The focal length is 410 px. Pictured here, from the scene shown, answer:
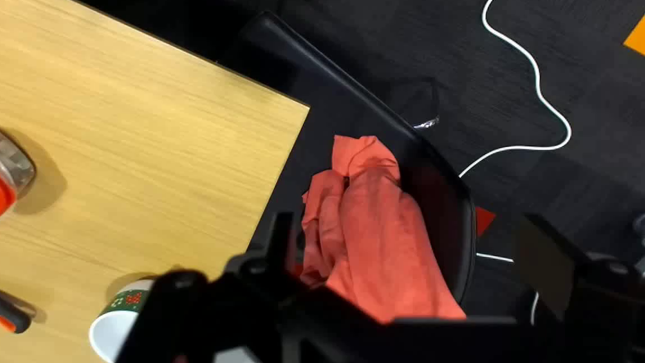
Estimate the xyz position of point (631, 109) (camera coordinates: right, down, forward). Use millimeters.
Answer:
(1066, -249, 1408)

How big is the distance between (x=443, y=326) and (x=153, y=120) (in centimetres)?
51.7

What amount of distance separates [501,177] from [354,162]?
3.056 ft

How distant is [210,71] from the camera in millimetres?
502

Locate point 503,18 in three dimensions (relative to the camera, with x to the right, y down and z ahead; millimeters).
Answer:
(573, -515, 1295)

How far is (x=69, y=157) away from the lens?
0.563 meters

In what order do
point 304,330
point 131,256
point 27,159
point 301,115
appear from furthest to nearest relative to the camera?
point 131,256 > point 27,159 > point 301,115 > point 304,330

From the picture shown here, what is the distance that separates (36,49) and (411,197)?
0.595m

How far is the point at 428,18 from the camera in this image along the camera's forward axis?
130.6 centimetres

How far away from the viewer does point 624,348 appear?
7.9cm

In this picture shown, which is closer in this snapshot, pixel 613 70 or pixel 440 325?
pixel 440 325

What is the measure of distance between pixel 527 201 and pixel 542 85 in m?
0.457

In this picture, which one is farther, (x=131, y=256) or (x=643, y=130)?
(x=643, y=130)

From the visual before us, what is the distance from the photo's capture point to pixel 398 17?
130.9cm

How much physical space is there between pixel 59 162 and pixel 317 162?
21.41 inches

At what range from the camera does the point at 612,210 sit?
160.1 cm

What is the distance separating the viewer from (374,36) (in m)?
1.339

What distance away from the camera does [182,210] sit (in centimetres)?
59.6

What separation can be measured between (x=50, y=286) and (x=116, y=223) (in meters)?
0.190

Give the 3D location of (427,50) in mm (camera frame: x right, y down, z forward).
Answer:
(346, -433, 1351)

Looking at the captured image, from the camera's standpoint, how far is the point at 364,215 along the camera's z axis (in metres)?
0.732

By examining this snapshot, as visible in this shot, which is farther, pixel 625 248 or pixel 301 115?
pixel 625 248

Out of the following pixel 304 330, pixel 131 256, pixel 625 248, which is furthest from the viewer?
pixel 625 248
